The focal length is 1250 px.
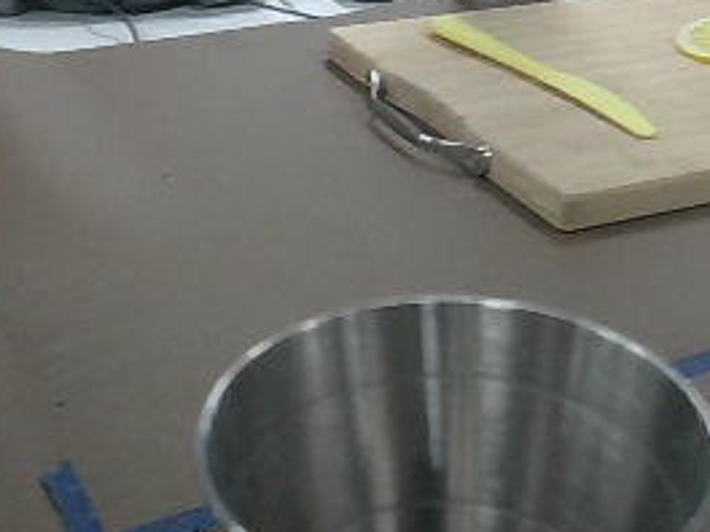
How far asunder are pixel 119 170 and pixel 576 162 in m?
0.205

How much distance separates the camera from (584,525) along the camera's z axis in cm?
20.0

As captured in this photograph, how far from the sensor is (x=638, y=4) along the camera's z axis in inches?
29.81

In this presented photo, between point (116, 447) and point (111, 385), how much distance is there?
1.32 inches

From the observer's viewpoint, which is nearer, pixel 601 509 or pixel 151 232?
pixel 601 509

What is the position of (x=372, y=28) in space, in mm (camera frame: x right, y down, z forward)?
(10, -134, 697)

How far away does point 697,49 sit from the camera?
2.203 ft

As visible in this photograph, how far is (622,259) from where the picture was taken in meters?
0.507

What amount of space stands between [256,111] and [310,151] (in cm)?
5.7

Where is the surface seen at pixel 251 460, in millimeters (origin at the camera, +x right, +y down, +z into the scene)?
(-16, 30, 193)

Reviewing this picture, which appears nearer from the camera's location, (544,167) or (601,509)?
(601,509)

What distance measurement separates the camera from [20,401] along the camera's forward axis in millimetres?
409

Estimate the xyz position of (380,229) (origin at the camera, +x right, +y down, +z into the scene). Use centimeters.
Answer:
(1.1, -1.5, 52.4)

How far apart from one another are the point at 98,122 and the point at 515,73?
21.2 cm

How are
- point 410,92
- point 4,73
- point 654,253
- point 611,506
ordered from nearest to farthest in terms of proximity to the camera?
1. point 611,506
2. point 654,253
3. point 410,92
4. point 4,73

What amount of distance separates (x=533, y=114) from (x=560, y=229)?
0.287 ft

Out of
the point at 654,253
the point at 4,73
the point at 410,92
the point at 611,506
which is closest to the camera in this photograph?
the point at 611,506

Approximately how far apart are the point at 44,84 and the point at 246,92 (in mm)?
107

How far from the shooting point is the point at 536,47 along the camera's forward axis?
2.225 feet

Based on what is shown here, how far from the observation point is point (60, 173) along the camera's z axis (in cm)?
56.1

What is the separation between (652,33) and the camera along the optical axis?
704mm

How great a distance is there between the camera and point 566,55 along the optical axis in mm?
671

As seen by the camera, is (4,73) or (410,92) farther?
(4,73)
